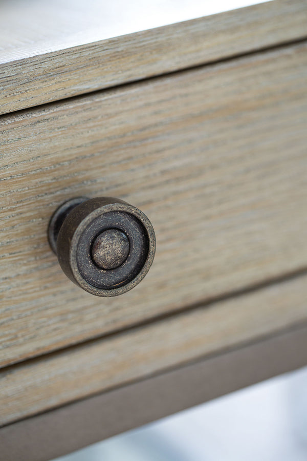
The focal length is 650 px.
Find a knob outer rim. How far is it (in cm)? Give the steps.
Location: (79, 227)
Edges: (60, 265), (143, 212)
Span in pixels = sqrt((143 - 60)^2 + (265 - 212)^2) = 98 px
Real span: about 3.2 cm
Depth = focal length * real span / span in pixels = 650 * 3.2 / 98 = 21.2 cm
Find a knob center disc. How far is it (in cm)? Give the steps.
Location: (110, 249)
Edges: (99, 268), (121, 231)
Span in pixels = sqrt((121 - 99)^2 + (268 - 231)^2) = 43 px
Real span: about 1.4 cm
Depth = focal length * real span / span in pixels = 650 * 1.4 / 43 = 21.2 cm
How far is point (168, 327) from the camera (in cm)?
26.9
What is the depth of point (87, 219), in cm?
20.4
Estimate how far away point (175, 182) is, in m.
0.252
